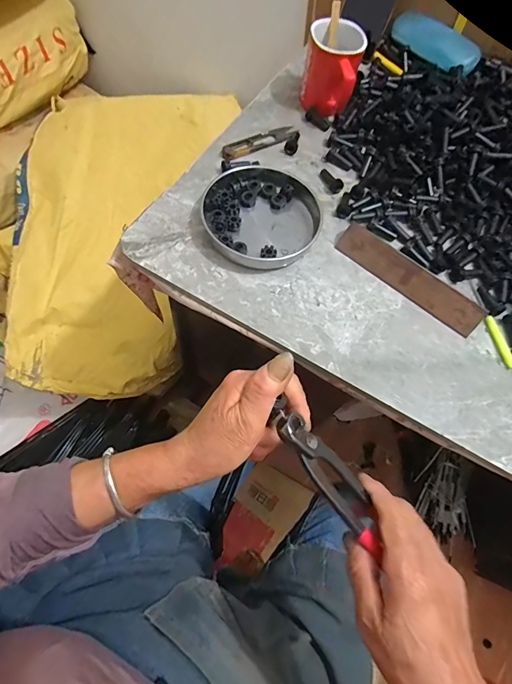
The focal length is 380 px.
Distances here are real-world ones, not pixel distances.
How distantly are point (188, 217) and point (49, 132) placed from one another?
67.7cm

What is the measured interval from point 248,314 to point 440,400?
0.731ft

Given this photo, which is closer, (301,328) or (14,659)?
(14,659)

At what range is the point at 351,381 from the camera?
0.39 metres

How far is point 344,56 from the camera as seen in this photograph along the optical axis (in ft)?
1.66

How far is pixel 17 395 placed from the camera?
1149mm

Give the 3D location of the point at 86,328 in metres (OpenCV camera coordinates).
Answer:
(-0.389, -0.031, 0.875)

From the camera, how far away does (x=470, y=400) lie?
40.4 centimetres

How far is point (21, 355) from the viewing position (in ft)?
2.85

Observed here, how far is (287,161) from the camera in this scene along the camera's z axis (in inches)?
20.75

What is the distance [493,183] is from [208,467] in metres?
0.53

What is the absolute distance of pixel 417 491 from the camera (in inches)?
44.02

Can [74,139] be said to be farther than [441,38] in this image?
Yes

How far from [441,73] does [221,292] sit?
50.1 centimetres

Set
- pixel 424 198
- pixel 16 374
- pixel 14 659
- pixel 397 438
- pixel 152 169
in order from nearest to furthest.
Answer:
pixel 14 659 < pixel 424 198 < pixel 16 374 < pixel 152 169 < pixel 397 438

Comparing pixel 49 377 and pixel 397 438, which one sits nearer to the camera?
pixel 49 377

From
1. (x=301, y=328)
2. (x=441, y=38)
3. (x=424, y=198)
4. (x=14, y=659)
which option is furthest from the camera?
(x=441, y=38)

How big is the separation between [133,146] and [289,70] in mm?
461

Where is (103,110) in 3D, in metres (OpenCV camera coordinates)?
(-0.360, -0.544, 0.897)

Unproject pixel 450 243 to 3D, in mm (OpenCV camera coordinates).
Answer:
(248, -125, 484)

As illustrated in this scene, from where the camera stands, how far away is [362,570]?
10.84 inches

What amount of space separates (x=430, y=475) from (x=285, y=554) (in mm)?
763

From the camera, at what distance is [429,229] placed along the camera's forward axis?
19.30 inches
